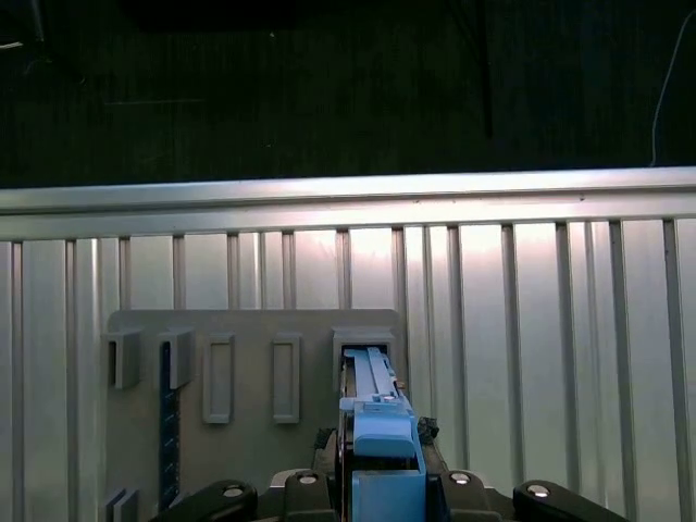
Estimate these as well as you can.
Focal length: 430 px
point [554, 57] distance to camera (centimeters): 113.8
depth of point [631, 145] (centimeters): 113.0
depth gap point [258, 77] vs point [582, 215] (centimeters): 81.0
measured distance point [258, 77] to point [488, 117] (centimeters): 61.1
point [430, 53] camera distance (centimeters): 112.5
